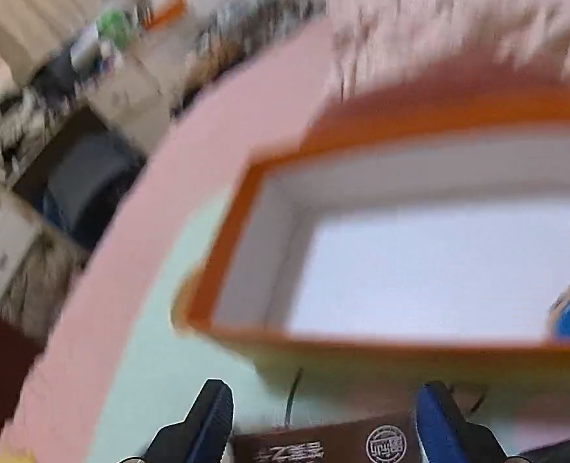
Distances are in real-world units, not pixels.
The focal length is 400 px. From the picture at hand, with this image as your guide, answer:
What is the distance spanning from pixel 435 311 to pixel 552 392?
7.9 cm

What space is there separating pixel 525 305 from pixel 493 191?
83mm

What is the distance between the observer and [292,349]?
19.1 cm

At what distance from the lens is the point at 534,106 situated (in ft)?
0.62

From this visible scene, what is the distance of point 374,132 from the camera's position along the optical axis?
243 millimetres

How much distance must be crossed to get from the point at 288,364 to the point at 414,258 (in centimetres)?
9.9

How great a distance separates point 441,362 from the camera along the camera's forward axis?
0.497 feet

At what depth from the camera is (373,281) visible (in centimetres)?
23.6

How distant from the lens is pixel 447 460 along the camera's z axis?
71mm

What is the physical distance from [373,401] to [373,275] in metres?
0.08

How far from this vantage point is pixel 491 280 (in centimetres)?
20.1

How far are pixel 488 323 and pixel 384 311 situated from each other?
0.195 ft

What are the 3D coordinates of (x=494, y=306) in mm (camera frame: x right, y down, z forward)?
(112, 38, 190)

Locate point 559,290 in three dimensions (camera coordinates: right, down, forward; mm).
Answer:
(146, 28, 175)

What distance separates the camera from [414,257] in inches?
9.25

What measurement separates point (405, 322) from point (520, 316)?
64mm

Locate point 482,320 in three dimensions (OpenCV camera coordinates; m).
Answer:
(0.104, 0.045, 0.189)

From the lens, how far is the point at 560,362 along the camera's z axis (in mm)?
121
